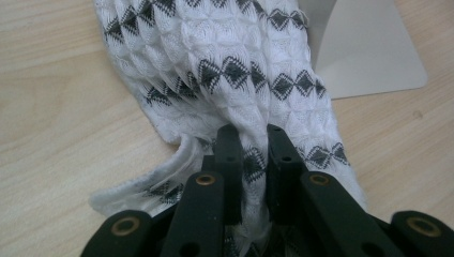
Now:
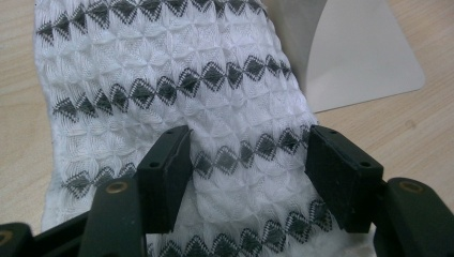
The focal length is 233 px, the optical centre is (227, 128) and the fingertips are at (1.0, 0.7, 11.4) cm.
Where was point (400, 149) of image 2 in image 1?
[408, 136]
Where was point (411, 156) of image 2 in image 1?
[418, 144]
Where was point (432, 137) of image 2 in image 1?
[437, 127]
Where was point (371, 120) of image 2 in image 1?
[380, 109]
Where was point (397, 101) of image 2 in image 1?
[405, 93]
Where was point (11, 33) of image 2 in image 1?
[41, 9]
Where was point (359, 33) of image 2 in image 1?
[367, 30]
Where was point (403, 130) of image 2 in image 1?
[411, 119]
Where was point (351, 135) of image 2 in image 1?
[363, 121]
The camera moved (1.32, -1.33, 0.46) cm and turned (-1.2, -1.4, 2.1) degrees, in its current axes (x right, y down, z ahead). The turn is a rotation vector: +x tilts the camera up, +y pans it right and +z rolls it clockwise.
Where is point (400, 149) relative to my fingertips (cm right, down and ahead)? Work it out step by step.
In image 1: (408, 136)
Lens distortion: small
With the camera's turn undone = (408, 136) rotated by (1.2, 1.4, -2.1) degrees = (417, 124)
Parallax in y = 124 − 149 = -25 px
Pixels from centre = 124 − 128 = -4 px
Depth = (focal length × move down − pixels from centre × move ahead) ÷ parallax = (233 × (-1.33) − (-4) × 0.46) ÷ (-25) = (-309.89 − (-1.84)) ÷ (-25) = -308.05 ÷ (-25) = 12.3 cm
Right of the camera ≈ 9.3 cm
Down from the camera ≈ 1.1 cm
Offset = (right, down, depth) − fingertips = (9.3, 1.1, 12.3) − (1.0, 0.7, 11.4) = (8.3, 0.4, 0.9) cm
Between the fingers? no
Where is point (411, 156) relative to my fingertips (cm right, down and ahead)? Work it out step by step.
In image 1: (418, 144)
Lens distortion: small
With the camera's turn undone = (418, 144) rotated by (1.2, 1.4, -2.1) degrees = (428, 132)
Parallax in y = 132 − 156 = -24 px
Pixels from centre = 132 − 128 = 4 px
Depth = (focal length × move down − pixels from centre × move ahead) ÷ parallax = (233 × (-1.33) − 4 × 0.46) ÷ (-24) = (-309.89 − 1.84) ÷ (-24) = -311.73 ÷ (-24) = 13.0 cm
Right of the camera = (x − centre x) × depth ÷ focal length = (411 − 227) × 13.0 ÷ 233 = 10.3 cm
Down from the camera = (y − centre y) × depth ÷ focal length = (156 − 128) × 13.0 ÷ 233 = 1.6 cm
Offset = (right, down, depth) − fingertips = (10.3, 1.6, 13.0) − (1.0, 0.7, 11.4) = (9.3, 0.9, 1.6) cm
Between the fingers? no
